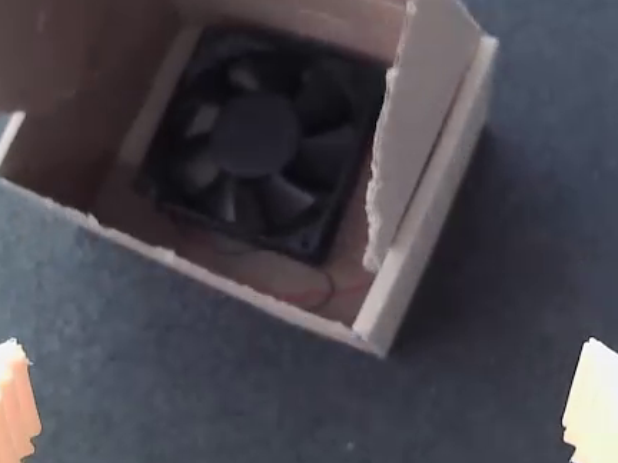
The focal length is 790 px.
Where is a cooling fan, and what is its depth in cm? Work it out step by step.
Position in the image: (258, 149)
Opposite edges: (225, 234), (300, 40)
Apparent size = sqrt((300 - 225)^2 + (234 - 40)^2) = 208 px
True size: about 10.2 cm
Distance from the camera = focal length * true size / apparent size = 790 * 10.2 / 208 = 38.7 cm
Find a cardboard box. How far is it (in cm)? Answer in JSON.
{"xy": [79, 2], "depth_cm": 32.0}
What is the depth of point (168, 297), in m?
0.375
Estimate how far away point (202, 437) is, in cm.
35.7
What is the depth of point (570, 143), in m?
0.356
